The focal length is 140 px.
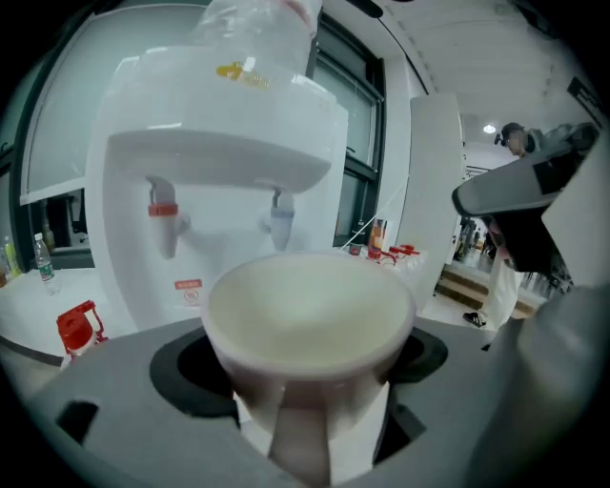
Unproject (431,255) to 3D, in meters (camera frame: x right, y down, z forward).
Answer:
(0.943, 0.087, 0.881)

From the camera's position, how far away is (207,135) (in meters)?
0.094

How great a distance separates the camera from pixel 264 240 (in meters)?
0.190

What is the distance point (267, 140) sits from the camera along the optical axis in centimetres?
12.1

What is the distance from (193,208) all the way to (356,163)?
1.169m

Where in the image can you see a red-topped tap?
[162, 224]

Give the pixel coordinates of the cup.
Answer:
[311,319]

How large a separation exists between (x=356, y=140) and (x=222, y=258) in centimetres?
134.5

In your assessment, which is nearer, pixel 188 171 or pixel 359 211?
pixel 188 171

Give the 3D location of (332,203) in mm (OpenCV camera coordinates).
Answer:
(37, -57, 195)

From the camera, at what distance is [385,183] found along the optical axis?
1.129 metres

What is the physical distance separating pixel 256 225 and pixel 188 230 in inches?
3.20

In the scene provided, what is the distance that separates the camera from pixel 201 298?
0.159 metres

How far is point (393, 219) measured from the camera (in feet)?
3.619

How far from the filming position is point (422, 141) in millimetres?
809

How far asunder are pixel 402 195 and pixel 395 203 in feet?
0.294

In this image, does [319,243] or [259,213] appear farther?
[319,243]

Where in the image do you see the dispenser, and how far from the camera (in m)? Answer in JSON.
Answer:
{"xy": [219, 171], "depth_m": 0.133}

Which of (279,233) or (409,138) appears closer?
(279,233)

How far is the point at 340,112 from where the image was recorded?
0.507ft

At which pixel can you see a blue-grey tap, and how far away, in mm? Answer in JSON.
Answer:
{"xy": [279, 220], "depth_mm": 139}
